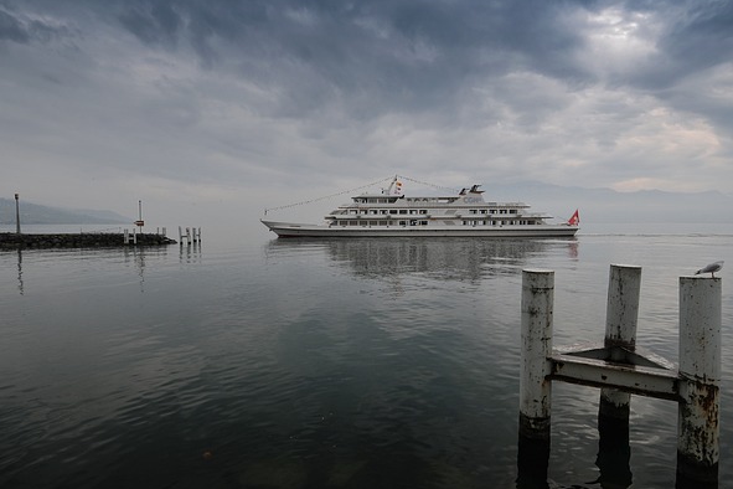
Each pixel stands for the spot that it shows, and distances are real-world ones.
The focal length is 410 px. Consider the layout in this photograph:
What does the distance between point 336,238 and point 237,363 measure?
64.2 meters

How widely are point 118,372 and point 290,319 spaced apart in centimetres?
675

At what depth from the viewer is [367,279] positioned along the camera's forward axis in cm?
2697

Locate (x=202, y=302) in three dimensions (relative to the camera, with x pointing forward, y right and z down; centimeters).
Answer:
(1912, -777, 275)

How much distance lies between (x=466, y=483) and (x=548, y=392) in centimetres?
184

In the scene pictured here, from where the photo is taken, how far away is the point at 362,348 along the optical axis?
12.2m

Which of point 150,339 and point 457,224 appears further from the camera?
point 457,224

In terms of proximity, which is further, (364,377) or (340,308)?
(340,308)

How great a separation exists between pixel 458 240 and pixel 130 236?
5229 centimetres

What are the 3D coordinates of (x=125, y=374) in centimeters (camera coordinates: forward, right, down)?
(987, -595, 321)

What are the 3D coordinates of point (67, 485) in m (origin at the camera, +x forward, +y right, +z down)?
(5.60, -4.23, 3.42)

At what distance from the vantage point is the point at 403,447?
672 centimetres

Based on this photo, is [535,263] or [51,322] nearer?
[51,322]

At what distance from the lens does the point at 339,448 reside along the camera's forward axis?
6.66 metres

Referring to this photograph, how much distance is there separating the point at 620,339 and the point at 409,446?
13.1 feet

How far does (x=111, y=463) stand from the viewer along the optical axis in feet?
20.1

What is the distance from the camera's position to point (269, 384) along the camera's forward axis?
9362 millimetres

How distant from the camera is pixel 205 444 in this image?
6.69 meters

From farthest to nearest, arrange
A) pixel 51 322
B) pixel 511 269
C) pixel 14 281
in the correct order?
1. pixel 511 269
2. pixel 14 281
3. pixel 51 322

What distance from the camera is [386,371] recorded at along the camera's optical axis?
33.4ft

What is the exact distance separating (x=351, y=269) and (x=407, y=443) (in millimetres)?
25805

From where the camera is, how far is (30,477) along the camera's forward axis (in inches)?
227

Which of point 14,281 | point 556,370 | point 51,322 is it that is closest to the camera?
point 556,370
